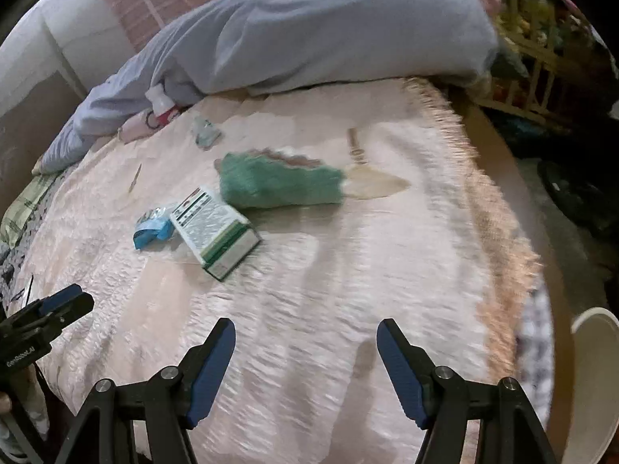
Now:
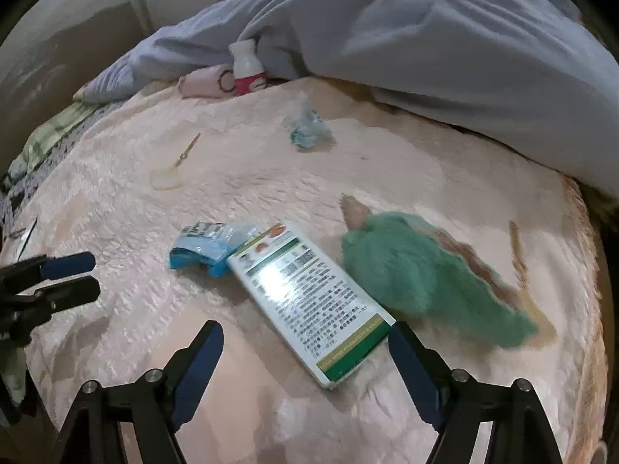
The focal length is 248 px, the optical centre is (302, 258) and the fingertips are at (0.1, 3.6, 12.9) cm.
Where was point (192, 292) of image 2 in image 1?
[149, 255]
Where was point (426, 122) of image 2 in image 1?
[283, 94]
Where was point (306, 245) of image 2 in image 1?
[208, 194]
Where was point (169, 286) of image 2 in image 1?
[135, 259]
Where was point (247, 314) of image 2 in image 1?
[180, 250]
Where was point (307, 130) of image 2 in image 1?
[204, 134]
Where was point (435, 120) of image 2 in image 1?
[288, 90]
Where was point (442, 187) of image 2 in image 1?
[293, 132]
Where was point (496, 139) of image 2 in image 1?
[330, 81]
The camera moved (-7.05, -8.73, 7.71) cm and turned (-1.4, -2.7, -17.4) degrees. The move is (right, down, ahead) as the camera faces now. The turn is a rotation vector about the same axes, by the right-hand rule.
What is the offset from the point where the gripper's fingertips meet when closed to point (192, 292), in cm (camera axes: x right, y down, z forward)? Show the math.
Same point in image 1: (149, 255)
Lens distortion: too large to triangulate
Depth ~ 17.8 cm
Right of the camera ~ -8.5 cm
Down from the camera ~ 2.6 cm
Offset = (right, down, depth) - fingertips = (-8.5, 2.6, 17.8) - (0.1, 3.6, 12.9) = (-8.6, -1.0, 4.9) cm
Between the fingers? no
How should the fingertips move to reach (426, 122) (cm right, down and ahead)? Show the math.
Same point in image 1: (283, 94)
Lens distortion: too large to triangulate
Depth ~ 20.2 cm
Right of the camera ~ 12.7 cm
Down from the camera ~ -14.0 cm
Offset = (right, down, depth) - fingertips = (12.7, -14.0, 20.2) - (0.1, 3.6, 12.9) = (12.6, -17.6, 7.3) cm
Between the fingers? no
